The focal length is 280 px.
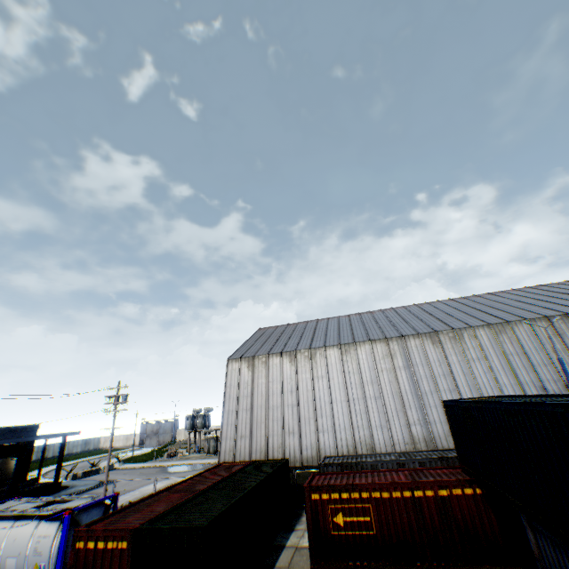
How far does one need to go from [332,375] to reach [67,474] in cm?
4290

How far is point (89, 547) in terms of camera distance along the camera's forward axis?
33.5 feet

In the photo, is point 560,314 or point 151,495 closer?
point 151,495

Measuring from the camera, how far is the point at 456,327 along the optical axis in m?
25.5

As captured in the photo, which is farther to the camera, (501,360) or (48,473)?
(48,473)

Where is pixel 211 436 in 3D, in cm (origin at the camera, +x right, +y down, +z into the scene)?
(-1242, 2567, 4819)

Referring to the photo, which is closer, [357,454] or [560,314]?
[357,454]

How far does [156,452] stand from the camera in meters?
56.9

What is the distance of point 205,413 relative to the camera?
54.2 metres

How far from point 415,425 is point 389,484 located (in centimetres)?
1126

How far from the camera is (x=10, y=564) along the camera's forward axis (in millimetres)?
12531

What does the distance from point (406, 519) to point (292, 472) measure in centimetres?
1019

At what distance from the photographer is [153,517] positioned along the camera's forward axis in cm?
1080

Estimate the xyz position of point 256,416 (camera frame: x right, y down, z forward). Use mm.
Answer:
(-2518, 11870, 25578)

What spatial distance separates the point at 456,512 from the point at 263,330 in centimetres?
3051

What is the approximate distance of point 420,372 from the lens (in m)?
24.0

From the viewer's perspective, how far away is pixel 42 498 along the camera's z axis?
51.7 feet

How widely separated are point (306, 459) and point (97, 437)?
8009cm

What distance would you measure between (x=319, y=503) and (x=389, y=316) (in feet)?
81.7

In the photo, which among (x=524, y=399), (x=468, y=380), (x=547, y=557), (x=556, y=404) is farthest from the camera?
(x=468, y=380)

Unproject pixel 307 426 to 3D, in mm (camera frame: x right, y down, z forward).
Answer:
(1915, 11978, 24031)

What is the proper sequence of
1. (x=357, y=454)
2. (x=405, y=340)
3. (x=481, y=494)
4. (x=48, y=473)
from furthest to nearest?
1. (x=48, y=473)
2. (x=405, y=340)
3. (x=357, y=454)
4. (x=481, y=494)

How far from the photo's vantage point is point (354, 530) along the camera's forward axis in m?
12.2
